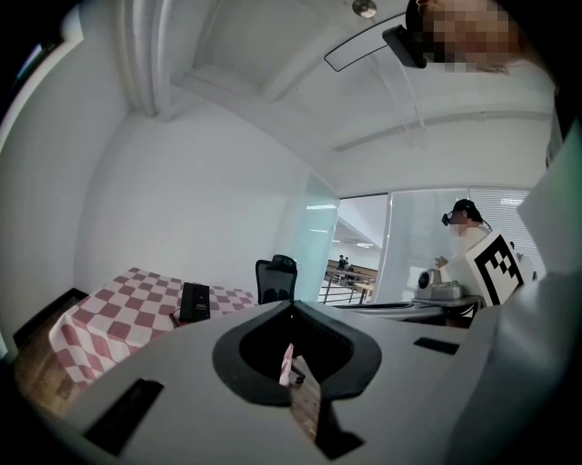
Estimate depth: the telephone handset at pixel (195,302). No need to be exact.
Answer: 0.5 meters
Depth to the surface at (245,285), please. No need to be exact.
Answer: 1.5 meters
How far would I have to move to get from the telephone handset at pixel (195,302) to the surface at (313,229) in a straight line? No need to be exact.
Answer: 1.8 meters
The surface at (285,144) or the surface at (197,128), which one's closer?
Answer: the surface at (197,128)
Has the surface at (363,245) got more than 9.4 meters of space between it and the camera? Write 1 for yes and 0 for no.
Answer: 0
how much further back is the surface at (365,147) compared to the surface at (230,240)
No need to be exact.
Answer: 0.8 meters
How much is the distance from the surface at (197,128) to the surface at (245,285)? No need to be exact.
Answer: 1.9 meters
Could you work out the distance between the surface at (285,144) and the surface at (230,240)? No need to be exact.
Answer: 1.6 meters
